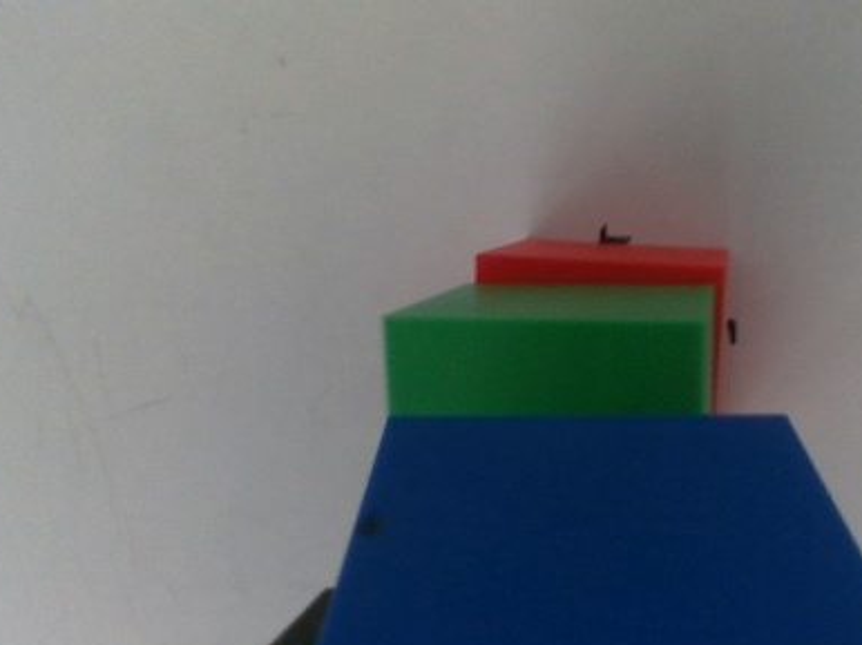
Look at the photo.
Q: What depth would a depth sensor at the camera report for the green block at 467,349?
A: 5.9 in
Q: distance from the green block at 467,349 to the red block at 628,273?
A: 2.8 in
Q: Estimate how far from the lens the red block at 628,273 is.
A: 8.3 in
